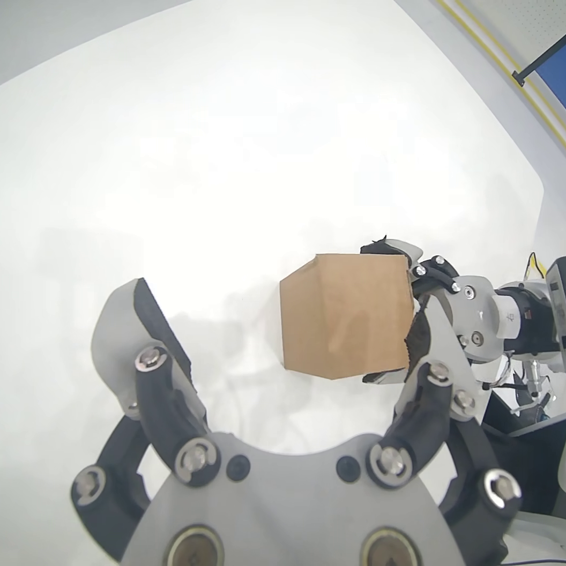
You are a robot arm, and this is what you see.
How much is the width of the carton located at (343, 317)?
Approx. 10.8 centimeters
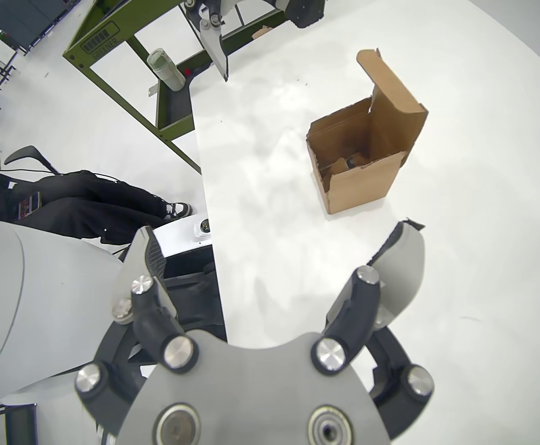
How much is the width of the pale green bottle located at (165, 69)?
Approx. 8.2 centimeters
